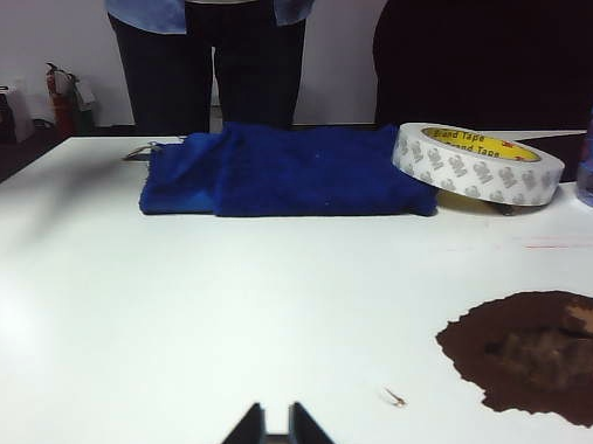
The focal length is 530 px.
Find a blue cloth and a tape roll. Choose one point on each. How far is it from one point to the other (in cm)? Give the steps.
Blue cloth: pixel (250, 170), depth: about 40.1 cm
Tape roll: pixel (466, 162), depth: about 34.5 cm
Difference in the image plane: about 14.1 cm
Depth difference = 40.1 - 34.5 = 5.6 cm
Total distance = sqrt(difference in the image plane^2 + depth difference^2) = sqrt(14.1^2 + 5.6^2) = 15.2 cm
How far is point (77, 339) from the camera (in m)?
0.243
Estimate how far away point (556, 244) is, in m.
0.325
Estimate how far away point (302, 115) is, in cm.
348.7
